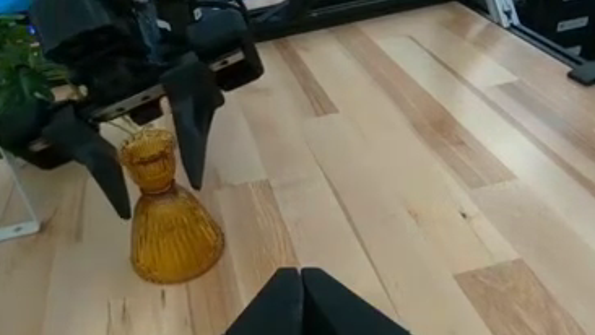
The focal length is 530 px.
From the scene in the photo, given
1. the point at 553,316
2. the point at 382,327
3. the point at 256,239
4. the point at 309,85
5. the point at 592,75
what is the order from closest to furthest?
1. the point at 382,327
2. the point at 553,316
3. the point at 256,239
4. the point at 592,75
5. the point at 309,85

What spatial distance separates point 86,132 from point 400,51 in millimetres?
408

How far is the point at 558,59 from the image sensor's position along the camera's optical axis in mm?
577

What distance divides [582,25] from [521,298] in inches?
24.14

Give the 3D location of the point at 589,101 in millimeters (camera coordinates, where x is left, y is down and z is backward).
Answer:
(-261, -58, -500)

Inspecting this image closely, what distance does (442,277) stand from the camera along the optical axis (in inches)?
13.53

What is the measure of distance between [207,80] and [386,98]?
9.64 inches

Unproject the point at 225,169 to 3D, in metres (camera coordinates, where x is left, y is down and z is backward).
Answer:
(0.066, 0.003, -0.472)

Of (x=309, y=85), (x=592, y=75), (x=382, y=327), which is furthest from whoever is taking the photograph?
(x=309, y=85)

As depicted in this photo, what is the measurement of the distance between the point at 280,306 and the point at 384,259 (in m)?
0.286

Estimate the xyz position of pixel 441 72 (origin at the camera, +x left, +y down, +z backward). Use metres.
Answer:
(-0.151, -0.100, -0.583)

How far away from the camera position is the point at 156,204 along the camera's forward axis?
35.4 centimetres

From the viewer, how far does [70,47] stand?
0.316m

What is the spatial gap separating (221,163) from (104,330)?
194mm

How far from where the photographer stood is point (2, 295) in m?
0.363

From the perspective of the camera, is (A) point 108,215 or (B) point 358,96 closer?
(A) point 108,215

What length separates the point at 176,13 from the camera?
66.6 cm

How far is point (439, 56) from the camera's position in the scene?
61.4 cm

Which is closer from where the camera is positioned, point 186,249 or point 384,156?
point 186,249

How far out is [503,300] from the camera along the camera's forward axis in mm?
325

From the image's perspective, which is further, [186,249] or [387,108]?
[387,108]

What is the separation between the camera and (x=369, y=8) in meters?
0.727

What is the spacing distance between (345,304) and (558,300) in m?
0.284
